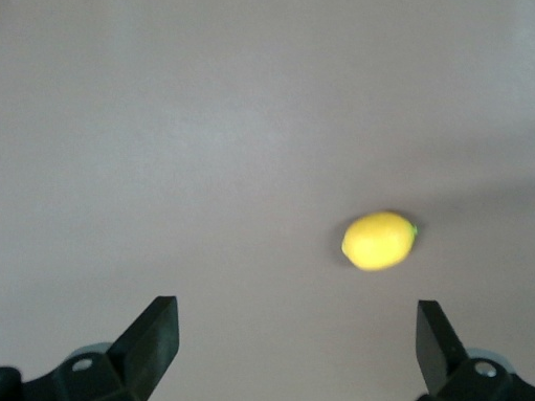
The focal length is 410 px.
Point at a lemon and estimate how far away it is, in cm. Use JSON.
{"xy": [377, 240], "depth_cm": 48.0}
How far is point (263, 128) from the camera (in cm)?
52.6
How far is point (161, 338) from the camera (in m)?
0.136
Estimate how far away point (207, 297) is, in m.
0.545
